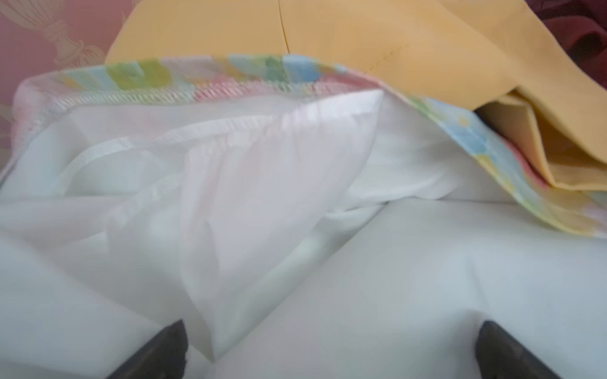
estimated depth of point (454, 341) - 3.5 inches
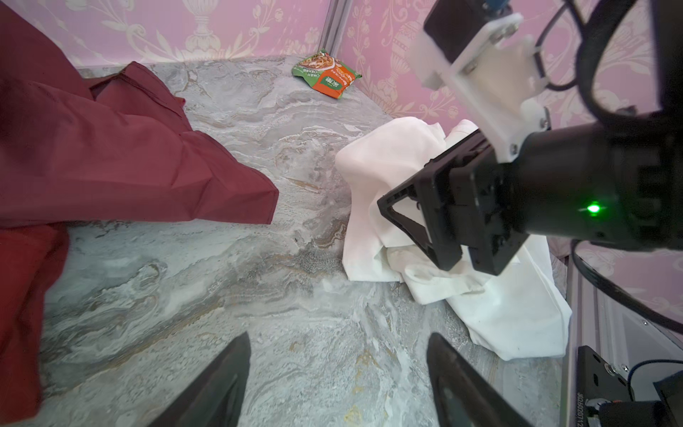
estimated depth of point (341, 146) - 16.7 inches
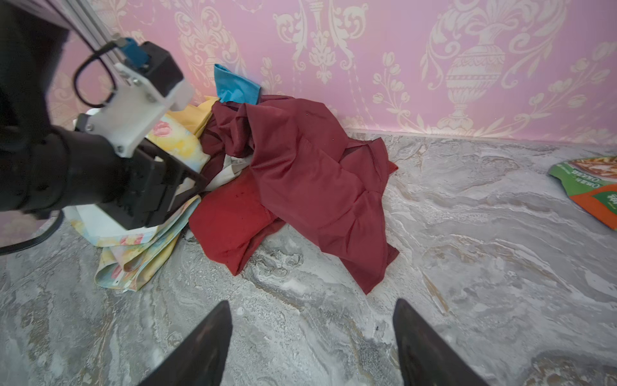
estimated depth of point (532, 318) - 9.8 inches
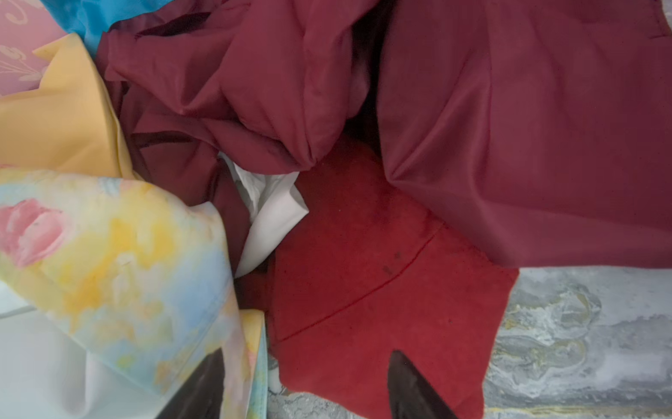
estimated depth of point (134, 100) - 8.2 inches
